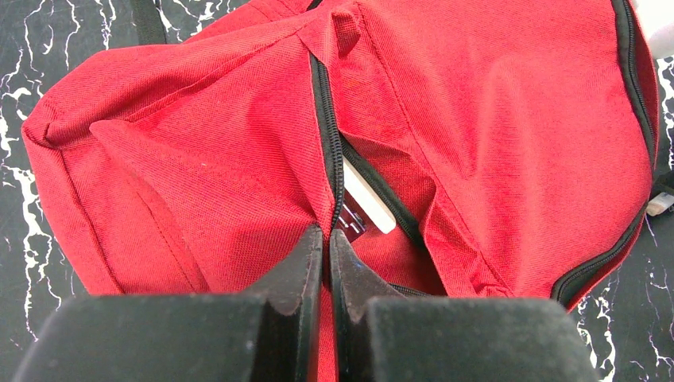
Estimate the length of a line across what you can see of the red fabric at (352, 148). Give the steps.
True size: about 42.1 cm
Endpoints: (27, 148), (645, 148)
Apparent size = 645 - 27 = 618 px
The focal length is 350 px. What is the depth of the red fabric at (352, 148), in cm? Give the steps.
Distance from the camera = focal length * true size / apparent size = 350 * 42.1 / 618 = 23.8 cm
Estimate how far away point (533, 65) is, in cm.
24.3
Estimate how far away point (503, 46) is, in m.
0.242
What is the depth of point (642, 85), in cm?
25.3
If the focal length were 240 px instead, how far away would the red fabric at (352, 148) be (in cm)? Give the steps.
Distance from the camera = focal length * true size / apparent size = 240 * 42.1 / 618 = 16.3 cm
